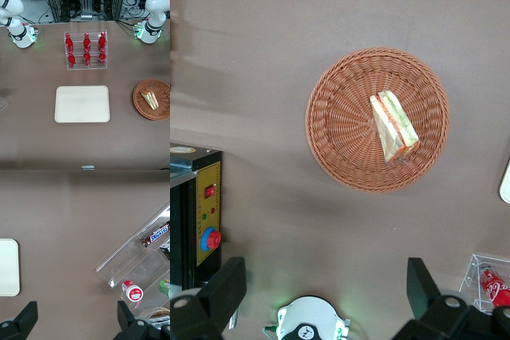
What's the spatial distance between the basket at (340,134) and the spot at (188,215)? -> 36.4 centimeters
What's the spatial distance between the sandwich at (392,127) and the spot at (269,317)? -> 64.5 centimeters
What's the spatial distance between the spot at (301,291) and the spot at (238,153)? -> 40.6 centimeters
What's the spatial distance between the spot at (392,285) and the spot at (327,18)? -> 66.0 centimeters
So how far away from us is the sandwich at (392,127) in this picture? -> 51.5 centimeters
